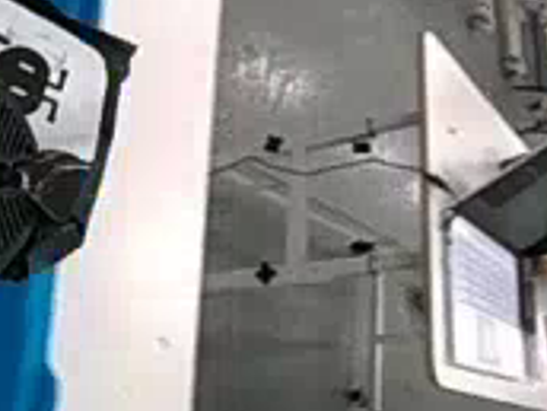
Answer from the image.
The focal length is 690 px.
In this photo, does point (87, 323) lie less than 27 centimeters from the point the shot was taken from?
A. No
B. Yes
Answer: A
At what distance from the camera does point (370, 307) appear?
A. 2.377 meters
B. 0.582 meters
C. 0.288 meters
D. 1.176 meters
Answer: A
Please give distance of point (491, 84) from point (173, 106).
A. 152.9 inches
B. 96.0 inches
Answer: A
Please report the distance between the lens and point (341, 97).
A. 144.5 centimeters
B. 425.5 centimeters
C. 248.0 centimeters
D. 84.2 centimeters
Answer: C
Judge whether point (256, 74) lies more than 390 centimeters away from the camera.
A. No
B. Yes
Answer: A
